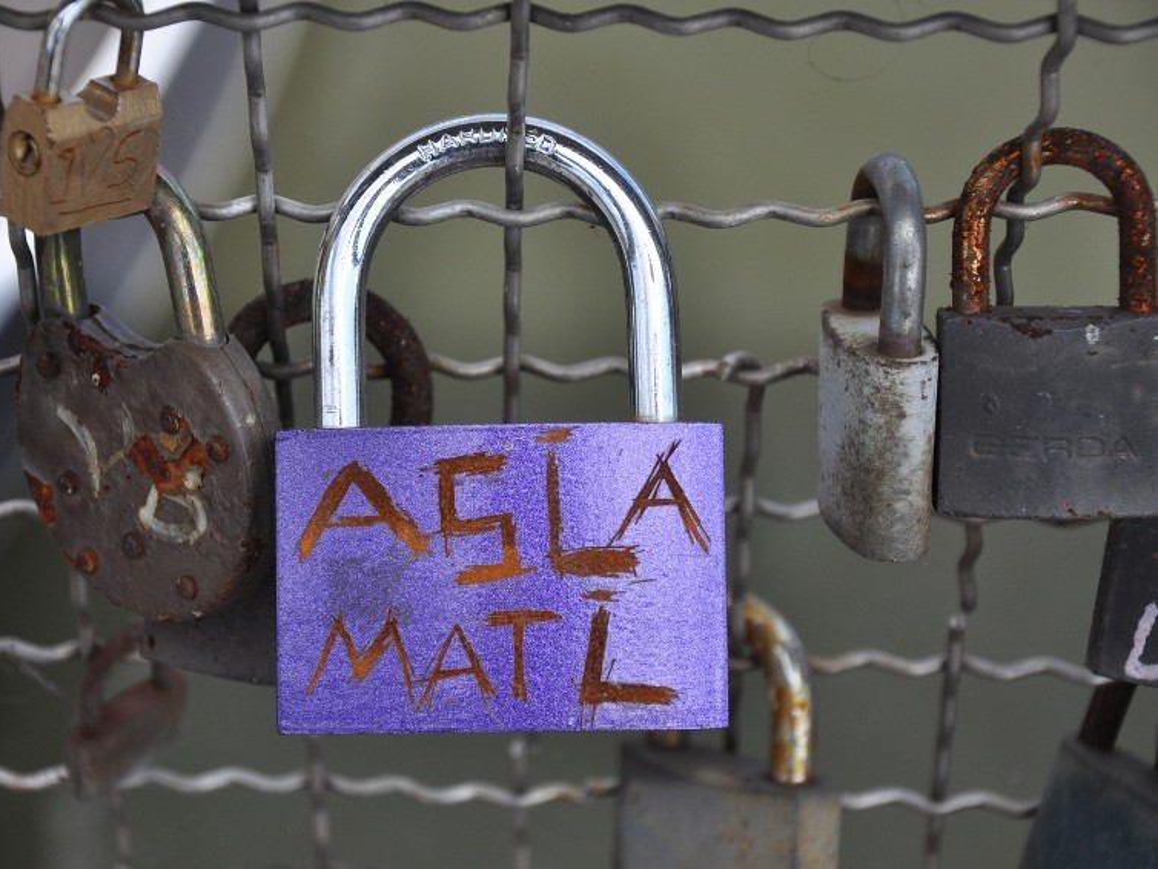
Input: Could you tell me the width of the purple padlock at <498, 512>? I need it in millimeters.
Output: approximately 60 mm
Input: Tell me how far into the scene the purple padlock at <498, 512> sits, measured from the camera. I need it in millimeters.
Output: approximately 253 mm
